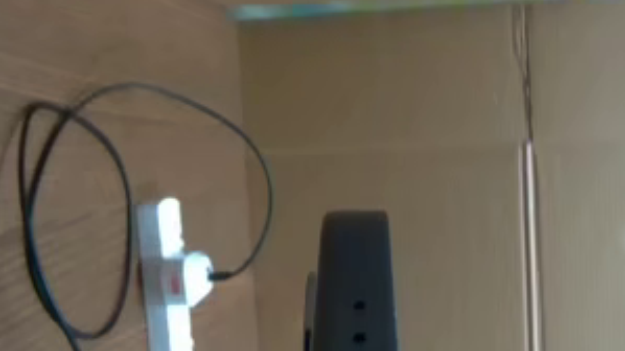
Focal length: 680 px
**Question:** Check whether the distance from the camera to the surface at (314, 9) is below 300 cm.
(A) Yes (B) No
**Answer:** A

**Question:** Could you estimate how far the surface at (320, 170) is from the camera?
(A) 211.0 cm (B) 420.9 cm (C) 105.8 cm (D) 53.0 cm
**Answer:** C

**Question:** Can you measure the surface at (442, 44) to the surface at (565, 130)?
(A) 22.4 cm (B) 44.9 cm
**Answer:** A

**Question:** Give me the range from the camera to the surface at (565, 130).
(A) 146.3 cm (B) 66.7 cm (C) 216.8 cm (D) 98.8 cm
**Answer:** D

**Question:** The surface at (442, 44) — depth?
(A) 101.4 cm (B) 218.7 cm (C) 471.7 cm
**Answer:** A

